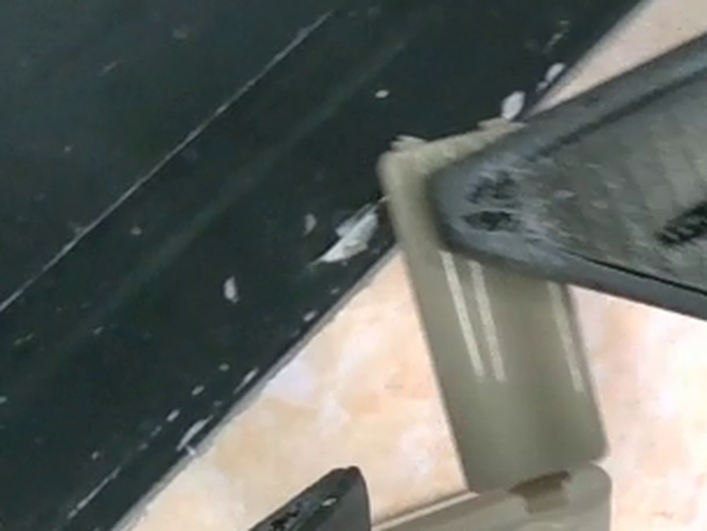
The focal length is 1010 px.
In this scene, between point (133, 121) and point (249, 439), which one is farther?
point (249, 439)

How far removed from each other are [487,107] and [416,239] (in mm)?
150

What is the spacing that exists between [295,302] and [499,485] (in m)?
0.132

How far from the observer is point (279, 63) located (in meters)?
0.260

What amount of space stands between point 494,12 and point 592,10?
3.5cm

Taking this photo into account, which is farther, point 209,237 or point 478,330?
point 209,237

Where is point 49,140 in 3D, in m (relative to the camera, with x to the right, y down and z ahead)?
(-0.063, -0.026, 0.239)

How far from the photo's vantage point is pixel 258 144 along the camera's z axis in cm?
26.4

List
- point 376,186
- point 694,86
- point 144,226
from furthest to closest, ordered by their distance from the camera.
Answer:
point 376,186, point 144,226, point 694,86

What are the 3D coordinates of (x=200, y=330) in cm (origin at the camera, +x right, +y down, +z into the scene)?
(-3.7, 1.7, 27.1)

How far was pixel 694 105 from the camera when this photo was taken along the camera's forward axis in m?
0.143

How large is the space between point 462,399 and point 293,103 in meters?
0.129

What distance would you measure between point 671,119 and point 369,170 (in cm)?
14.3

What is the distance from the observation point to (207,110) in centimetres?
25.4

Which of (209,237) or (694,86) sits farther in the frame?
(209,237)

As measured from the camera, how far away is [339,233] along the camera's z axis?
0.924 ft

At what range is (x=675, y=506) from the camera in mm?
378

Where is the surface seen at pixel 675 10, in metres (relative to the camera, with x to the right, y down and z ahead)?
(0.104, -0.083, 0.317)

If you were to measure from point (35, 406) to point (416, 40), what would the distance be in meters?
0.132

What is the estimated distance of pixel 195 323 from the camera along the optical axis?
0.269 metres

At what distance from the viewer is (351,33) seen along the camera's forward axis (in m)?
0.267

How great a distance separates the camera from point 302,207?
0.275m

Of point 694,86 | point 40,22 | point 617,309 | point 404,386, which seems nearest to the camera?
point 694,86
